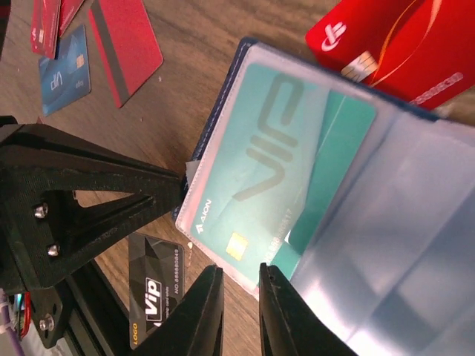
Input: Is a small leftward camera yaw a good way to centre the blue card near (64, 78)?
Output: yes
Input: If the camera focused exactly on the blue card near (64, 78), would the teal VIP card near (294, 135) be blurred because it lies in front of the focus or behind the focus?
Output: in front of the focus
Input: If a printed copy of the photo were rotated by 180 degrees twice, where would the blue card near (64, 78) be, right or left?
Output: left
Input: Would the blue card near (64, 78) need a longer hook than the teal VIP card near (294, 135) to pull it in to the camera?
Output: yes
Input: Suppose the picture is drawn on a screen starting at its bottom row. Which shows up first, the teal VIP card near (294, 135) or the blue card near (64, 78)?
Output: the teal VIP card
